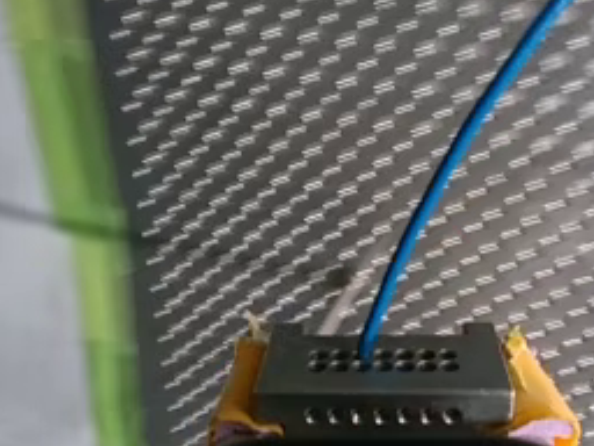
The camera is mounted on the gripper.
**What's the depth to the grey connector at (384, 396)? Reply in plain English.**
The photo places the grey connector at (384, 396) at a depth of 4.3in.

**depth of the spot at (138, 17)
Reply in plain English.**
The spot at (138, 17) lies at roughly 15.4in from the camera.

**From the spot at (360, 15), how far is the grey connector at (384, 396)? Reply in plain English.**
The real-world distance between the spot at (360, 15) and the grey connector at (384, 396) is approximately 10.6in.

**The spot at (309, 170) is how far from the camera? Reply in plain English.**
The distance from the camera to the spot at (309, 170) comes out to 15.4in.

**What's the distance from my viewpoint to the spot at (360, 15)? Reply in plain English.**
The spot at (360, 15) is at a depth of 13.6in.

